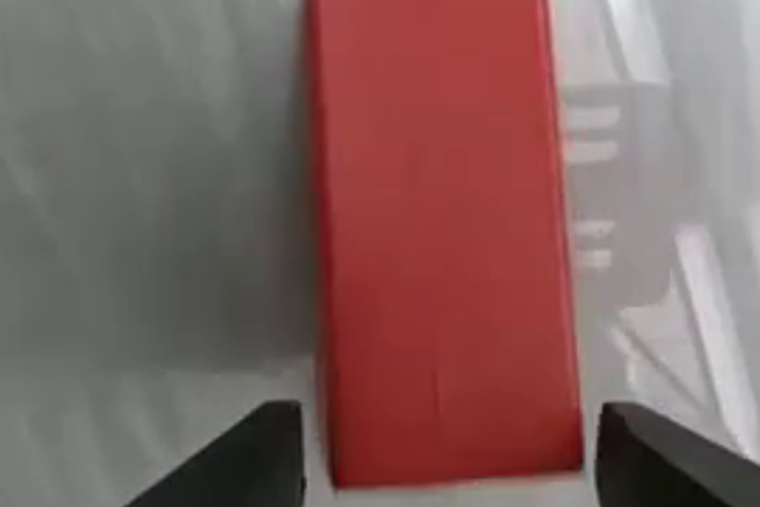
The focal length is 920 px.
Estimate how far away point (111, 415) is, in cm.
12.4
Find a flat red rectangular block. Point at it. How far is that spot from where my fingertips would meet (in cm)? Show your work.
Where the fingertips would meet: at (438, 446), depth: about 10.9 cm
Flat red rectangular block: at (437, 221), depth: about 9.7 cm
Forward = object depth - fingertip depth = 9.7 - 10.9 = -1.2 cm
Right of the fingertips: about -0.1 cm
Down from the fingertips: about -2.6 cm
Straight-line distance = sqrt(forward^2 + right^2 + down^2) = sqrt((-1.2)^2 + (-0.1)^2 + (-2.6)^2) = 2.9 cm
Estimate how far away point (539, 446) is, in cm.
9.8
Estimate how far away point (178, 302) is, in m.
0.120
